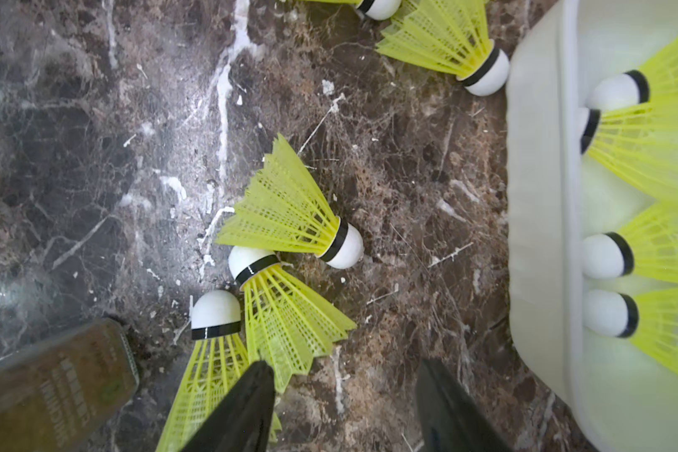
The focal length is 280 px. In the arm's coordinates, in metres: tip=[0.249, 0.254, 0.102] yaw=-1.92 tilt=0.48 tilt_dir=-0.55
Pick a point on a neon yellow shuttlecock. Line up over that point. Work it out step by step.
Neon yellow shuttlecock: at (295, 324)
Where the gripper would land: (336, 315)
Error right in the picture ≈ -0.022 m
Error up in the picture ≈ -0.002 m
Picture right, in the arm's axes = (cos(yaw), sin(yaw)) = (cos(-1.92), sin(-1.92)) = (-0.342, -0.940)
Picture up, in the arm's axes = (-sin(yaw), cos(yaw)) = (0.940, -0.342)
Move = error right × picture right + error up × picture up = -0.022 × (-0.342, -0.940) + (-0.002) × (0.940, -0.342) = (0.006, 0.021) m
Goal = tip + move = (0.249, 0.254) + (0.006, 0.021) = (0.255, 0.275) m
Distance to move = √(0.006² + 0.021²) = 0.022 m
Lined up already (within 0.02 m)? 0.022 ≥ 0.02, so no
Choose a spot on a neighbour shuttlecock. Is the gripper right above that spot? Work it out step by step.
Neighbour shuttlecock: at (655, 318)
Where the gripper would land: (336, 315)
Error right in the picture ≈ 0.192 m
Error up in the picture ≈ -0.007 m
Picture right, in the arm's axes = (cos(yaw), sin(yaw)) = (cos(-1.92), sin(-1.92)) = (-0.342, -0.940)
Picture up, in the arm's axes = (-sin(yaw), cos(yaw)) = (0.940, -0.342)
Move = error right × picture right + error up × picture up = 0.192 × (-0.342, -0.940) + (-0.007) × (0.940, -0.342) = (-0.072, -0.178) m
Goal = tip + move = (0.249, 0.254) + (-0.072, -0.178) = (0.177, 0.076) m
Distance to move = √((-0.072)² + (-0.178)²) = 0.192 m
Lined up (within 0.02 m)? 0.192 ≥ 0.02, so no
